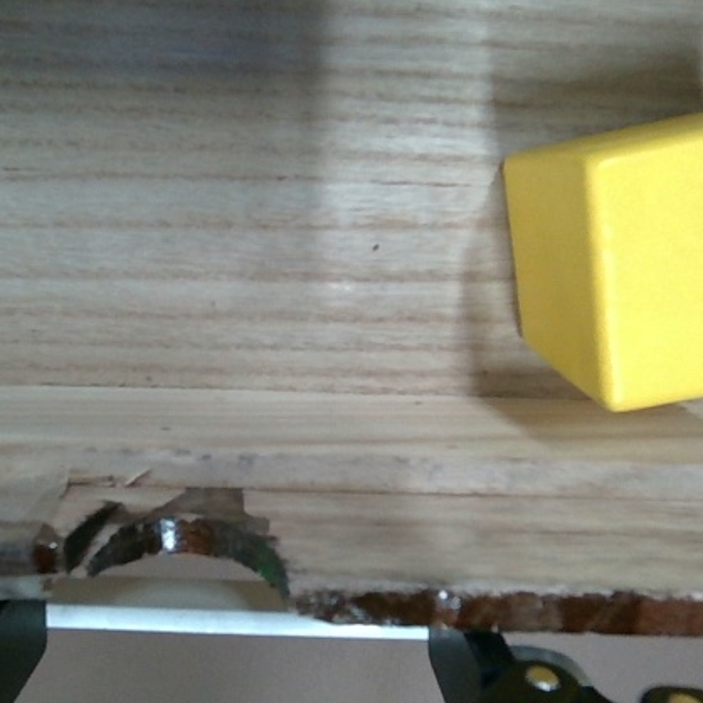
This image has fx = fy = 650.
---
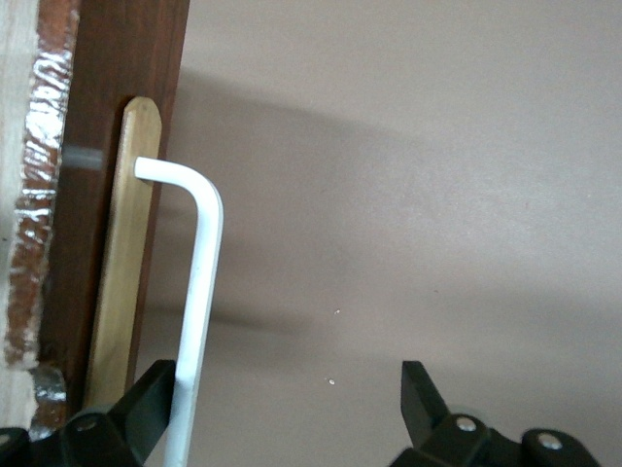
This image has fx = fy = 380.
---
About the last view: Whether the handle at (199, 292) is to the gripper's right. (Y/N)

N

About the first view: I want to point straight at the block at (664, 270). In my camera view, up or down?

up

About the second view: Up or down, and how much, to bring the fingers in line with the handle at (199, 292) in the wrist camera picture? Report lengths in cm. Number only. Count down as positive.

-4.6

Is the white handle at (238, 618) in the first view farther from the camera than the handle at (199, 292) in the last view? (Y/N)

Y

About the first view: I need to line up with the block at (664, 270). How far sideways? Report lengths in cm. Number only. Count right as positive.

8.0

